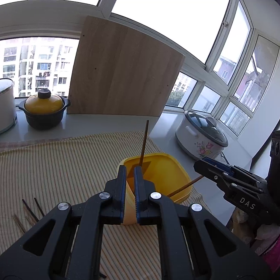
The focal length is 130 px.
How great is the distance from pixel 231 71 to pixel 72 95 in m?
1.661

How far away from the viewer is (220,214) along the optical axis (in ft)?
1.285

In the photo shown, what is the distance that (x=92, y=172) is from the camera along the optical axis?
13.44 inches

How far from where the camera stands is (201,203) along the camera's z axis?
400 mm

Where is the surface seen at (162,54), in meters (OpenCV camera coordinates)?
(0.113, -0.406, 0.540)

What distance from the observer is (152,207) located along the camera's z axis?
74 millimetres

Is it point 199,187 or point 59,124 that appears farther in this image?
point 199,187

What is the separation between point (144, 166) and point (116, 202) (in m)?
0.218

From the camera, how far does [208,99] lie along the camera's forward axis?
132.4cm

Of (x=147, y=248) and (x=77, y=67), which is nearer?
(x=147, y=248)

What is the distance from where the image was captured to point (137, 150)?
0.486 metres

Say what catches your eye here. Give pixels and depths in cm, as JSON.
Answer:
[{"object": "wooden board", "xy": [125, 75], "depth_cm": 52.4}, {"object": "yellow-lidded black pot", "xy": [44, 110], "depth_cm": 33.0}, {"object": "yellow utensil holder", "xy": [159, 172], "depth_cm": 31.3}, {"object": "striped cloth", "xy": [42, 168], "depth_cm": 27.5}, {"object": "floral rice cooker", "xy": [200, 138], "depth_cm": 51.7}]

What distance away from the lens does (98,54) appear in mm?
404

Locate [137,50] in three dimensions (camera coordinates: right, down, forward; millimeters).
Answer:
(-1, -378, 470)

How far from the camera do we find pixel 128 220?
0.241m

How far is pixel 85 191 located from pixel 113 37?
0.523 m

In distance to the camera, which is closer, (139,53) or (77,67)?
(77,67)

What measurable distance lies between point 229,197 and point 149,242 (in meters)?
0.237
